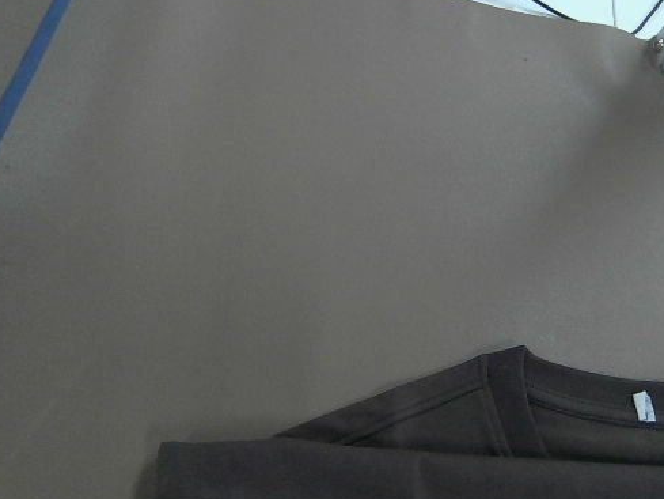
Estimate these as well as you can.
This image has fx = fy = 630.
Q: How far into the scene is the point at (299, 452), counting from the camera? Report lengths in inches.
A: It's roughly 10.8 inches from the lens.
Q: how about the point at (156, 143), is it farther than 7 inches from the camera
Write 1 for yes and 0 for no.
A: 1
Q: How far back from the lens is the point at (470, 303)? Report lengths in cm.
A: The depth is 31.7 centimetres.
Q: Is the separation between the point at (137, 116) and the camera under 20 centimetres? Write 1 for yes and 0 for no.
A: 0
